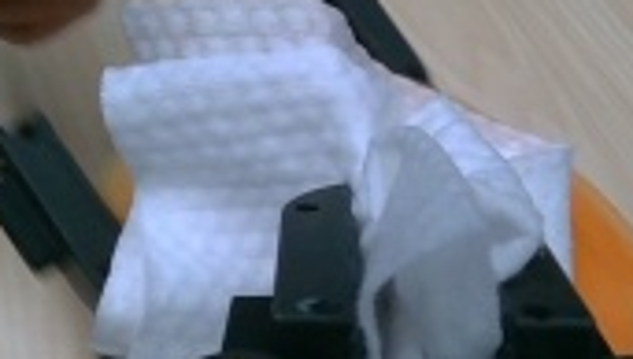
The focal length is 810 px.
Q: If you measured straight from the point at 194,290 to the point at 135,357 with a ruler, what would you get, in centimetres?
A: 1.5 centimetres
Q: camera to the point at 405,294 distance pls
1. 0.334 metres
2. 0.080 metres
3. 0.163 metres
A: 2
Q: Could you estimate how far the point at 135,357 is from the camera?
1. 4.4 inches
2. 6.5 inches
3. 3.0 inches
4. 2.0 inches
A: 1
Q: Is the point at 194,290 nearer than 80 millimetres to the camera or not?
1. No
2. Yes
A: 1
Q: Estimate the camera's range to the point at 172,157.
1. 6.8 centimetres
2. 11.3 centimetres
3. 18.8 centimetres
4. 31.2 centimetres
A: 2
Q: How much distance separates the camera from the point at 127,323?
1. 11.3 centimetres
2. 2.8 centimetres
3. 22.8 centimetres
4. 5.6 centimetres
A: 1
